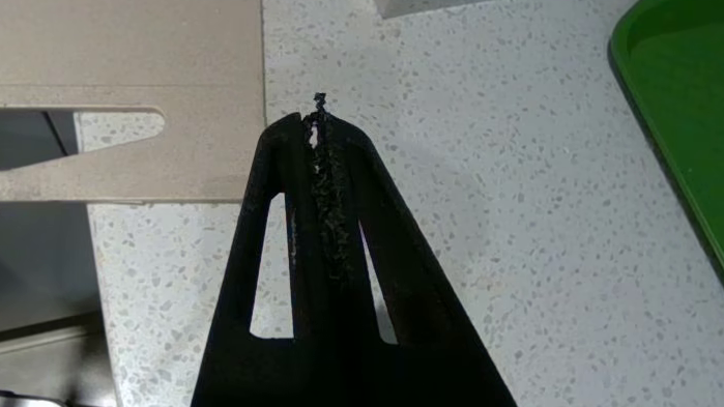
Prompt: For the spot at pixel column 203, row 174 and the spot at pixel column 655, row 1, which is farther from the camera?
Response: the spot at pixel column 655, row 1

Prompt: Q: distance between the spot at pixel column 600, row 78 and the spot at pixel column 655, row 1 (meters)?
Response: approx. 0.050 meters

Prompt: How much farther off is the spot at pixel column 653, row 189 than the spot at pixel column 4, row 116 (meters)?
Response: approx. 0.056 meters

Prompt: How far is the spot at pixel column 4, row 116 to the spot at pixel column 653, row 189 (meters)?
Response: approx. 0.320 meters

Prompt: what depth is the spot at pixel column 611, row 44 at
(in meters)
Response: approx. 0.368 meters

Prompt: Find the distance between the spot at pixel column 203, row 174 and the spot at pixel column 326, row 60. (in meters)
Response: approx. 0.090 meters

Prompt: So how far away from us is the spot at pixel column 600, row 78 in this picture (meters)?
Response: approx. 0.370 meters

